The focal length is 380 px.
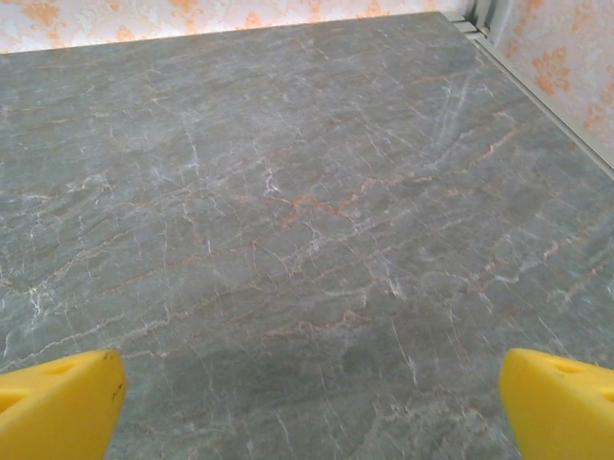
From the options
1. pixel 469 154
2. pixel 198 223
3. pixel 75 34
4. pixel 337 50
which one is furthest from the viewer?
pixel 75 34

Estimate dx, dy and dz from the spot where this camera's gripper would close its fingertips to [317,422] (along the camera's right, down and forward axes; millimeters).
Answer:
(2, 47, 63)

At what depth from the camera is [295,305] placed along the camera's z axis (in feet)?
0.63

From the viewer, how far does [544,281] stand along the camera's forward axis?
198 mm

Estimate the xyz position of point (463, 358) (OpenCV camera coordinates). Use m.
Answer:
(0.071, 0.061, 0.172)

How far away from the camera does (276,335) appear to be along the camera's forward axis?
0.18m

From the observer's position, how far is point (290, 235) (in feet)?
0.72

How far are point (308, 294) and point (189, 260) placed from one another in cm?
7.0

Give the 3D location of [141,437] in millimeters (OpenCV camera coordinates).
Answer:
(-70, 87, 153)

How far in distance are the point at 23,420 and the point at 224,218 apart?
0.555ft

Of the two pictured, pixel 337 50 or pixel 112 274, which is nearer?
pixel 112 274

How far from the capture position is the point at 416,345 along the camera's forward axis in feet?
0.58

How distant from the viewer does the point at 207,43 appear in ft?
1.24

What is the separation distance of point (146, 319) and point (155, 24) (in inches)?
14.08

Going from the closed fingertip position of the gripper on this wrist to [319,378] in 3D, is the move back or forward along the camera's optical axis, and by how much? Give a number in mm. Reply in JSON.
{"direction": "forward", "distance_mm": 75}

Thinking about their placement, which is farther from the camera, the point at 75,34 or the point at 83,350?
the point at 75,34

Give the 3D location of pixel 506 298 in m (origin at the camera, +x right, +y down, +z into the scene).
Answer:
(0.100, 0.037, 0.192)

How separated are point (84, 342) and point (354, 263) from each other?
14.1 centimetres

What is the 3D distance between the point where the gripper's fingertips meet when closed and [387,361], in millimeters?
90

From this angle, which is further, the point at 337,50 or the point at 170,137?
the point at 337,50

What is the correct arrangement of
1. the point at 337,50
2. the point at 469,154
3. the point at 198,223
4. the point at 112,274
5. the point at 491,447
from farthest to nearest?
the point at 337,50 → the point at 469,154 → the point at 198,223 → the point at 112,274 → the point at 491,447

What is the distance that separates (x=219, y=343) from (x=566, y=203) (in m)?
0.22

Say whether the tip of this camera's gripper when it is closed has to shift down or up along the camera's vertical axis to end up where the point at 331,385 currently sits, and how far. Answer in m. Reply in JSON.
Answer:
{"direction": "down", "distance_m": 0.035}

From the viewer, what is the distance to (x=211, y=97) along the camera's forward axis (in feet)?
1.03

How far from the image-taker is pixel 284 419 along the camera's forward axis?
6.20 inches

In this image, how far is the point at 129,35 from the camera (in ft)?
1.33

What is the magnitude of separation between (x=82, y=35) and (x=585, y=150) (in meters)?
0.48
